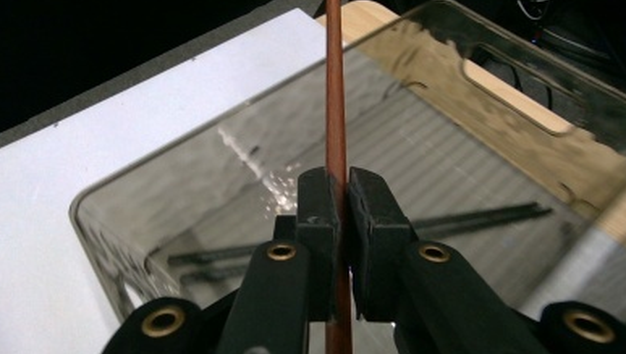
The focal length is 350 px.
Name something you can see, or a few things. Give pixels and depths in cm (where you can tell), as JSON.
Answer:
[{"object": "thin reddish-brown chopstick", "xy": [334, 80]}, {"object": "dark chopstick", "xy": [477, 215], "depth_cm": 23.5}]

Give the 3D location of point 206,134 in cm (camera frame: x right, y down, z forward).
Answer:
(-5.7, -2.3, 18.6)

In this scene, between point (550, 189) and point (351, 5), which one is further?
point (351, 5)

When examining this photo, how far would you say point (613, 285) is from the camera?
0.213 meters

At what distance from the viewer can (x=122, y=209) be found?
18.0cm

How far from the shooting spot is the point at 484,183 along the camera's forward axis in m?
0.249

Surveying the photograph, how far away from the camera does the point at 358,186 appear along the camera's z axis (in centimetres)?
9.2

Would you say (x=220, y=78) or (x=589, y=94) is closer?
(x=589, y=94)

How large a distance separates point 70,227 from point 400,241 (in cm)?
24.0

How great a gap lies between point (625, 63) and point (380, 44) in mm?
1337

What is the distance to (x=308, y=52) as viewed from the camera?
1.065 feet

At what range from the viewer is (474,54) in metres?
0.256

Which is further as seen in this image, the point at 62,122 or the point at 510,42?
the point at 62,122

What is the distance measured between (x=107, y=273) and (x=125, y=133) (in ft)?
0.540

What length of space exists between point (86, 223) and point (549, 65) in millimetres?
266

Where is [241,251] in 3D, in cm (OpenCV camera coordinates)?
(-4.4, 4.6, 21.8)

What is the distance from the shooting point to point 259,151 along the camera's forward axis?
227 mm

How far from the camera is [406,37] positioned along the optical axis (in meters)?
0.250
